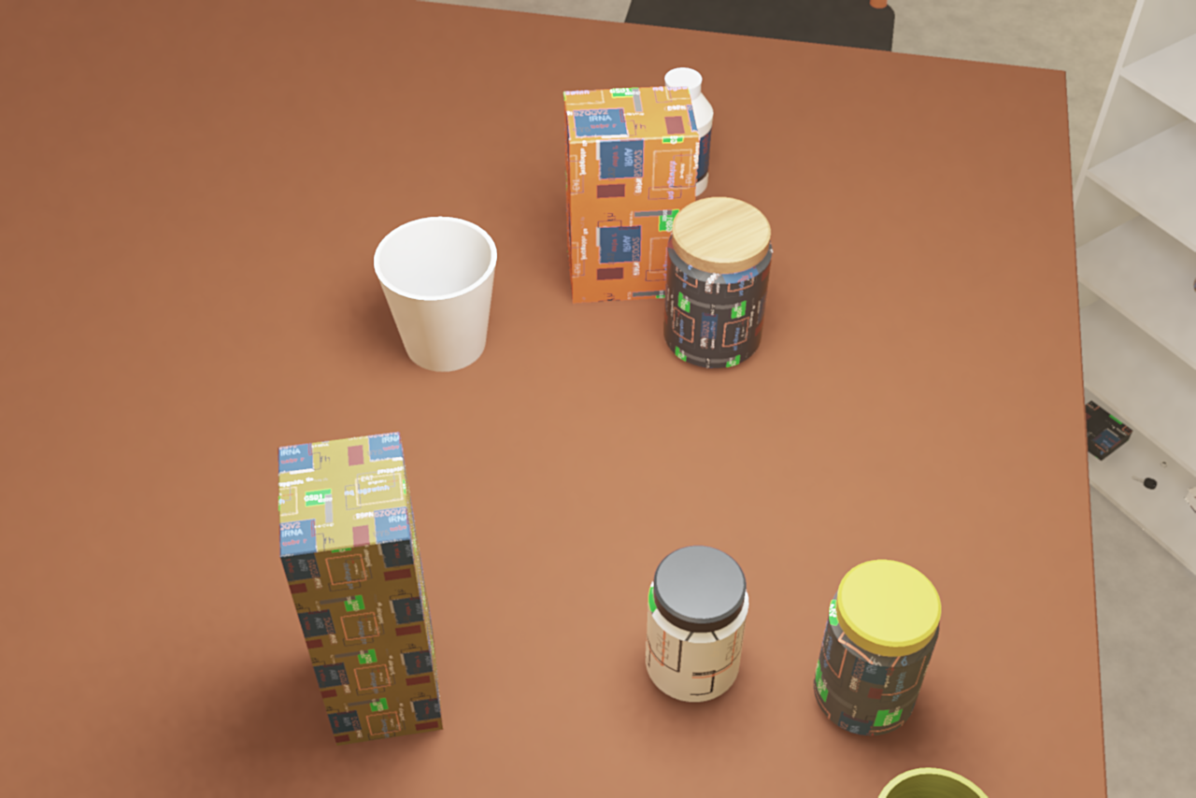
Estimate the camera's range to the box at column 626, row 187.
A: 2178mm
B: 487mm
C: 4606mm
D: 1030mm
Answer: D
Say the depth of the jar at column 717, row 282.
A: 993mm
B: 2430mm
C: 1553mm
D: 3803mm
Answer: A
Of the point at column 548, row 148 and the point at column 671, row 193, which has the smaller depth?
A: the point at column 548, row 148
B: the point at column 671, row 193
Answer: B
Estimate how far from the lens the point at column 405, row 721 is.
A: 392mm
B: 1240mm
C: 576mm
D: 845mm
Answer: D
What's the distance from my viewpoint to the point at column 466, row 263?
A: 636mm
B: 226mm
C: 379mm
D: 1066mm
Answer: D
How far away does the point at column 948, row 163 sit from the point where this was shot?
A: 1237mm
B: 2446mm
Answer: A
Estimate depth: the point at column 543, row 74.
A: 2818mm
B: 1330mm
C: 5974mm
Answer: B
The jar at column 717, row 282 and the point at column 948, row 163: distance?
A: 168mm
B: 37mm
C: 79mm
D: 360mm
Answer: D
